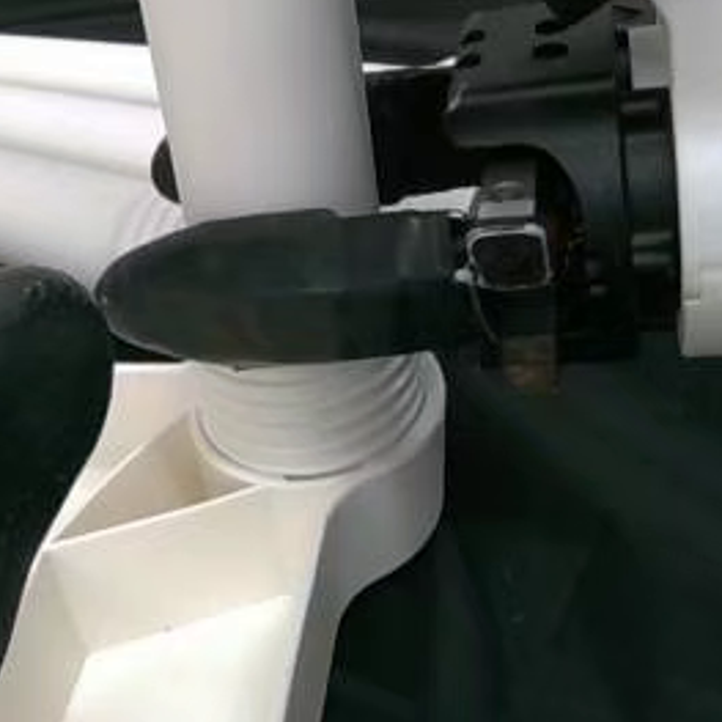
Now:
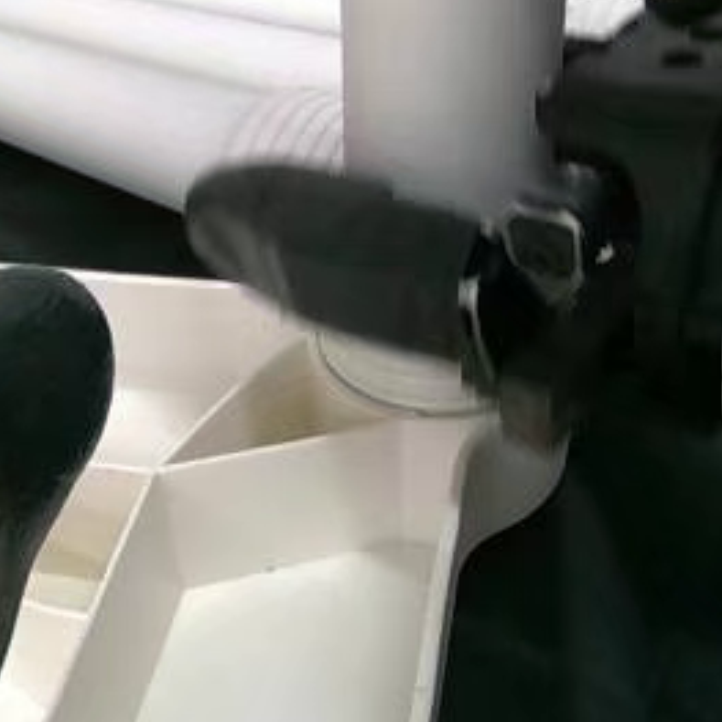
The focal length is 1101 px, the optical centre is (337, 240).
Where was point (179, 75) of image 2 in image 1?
[80, 170]
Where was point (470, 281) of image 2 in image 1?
moved
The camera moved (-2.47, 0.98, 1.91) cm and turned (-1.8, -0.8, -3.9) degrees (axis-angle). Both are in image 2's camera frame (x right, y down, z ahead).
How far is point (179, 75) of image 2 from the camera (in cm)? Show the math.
Match in image 1: (80, 170)
Lens distortion: small
With the camera's turn undone = (80, 170) rotated by (1.8, 0.8, 3.9) degrees = (102, 119)
Shift in x = 102 - 179 = -77 px
Pixels from centre = 102 - 337 = -235 px
Depth = (focal length × move right - pixels from centre × move ahead) / shift = (1101 × (-2.47) - (-235) × 1.91) / (-77) = (-2719.47 - (-448.85)) / (-77) = -2270.62 / (-77) = 29.5 cm
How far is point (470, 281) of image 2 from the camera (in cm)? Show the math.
Match in image 1: it moved, so can't triangulate
Depth ≈ 15.5 cm
